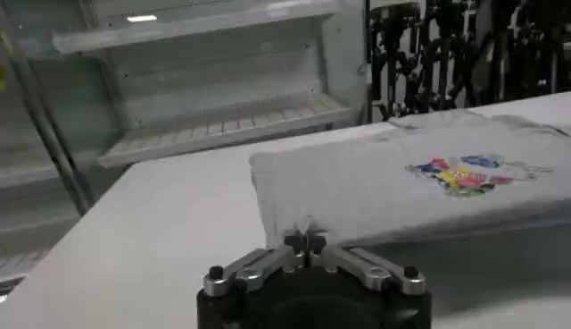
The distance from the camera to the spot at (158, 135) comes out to 114 cm.
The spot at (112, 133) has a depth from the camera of 117 cm.
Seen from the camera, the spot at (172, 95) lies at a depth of 131 cm.
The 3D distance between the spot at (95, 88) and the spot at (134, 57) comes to 21 cm.
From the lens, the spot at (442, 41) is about 123 cm away.
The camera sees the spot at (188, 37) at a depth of 124 cm.
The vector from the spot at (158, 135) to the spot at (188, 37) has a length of 44 cm.
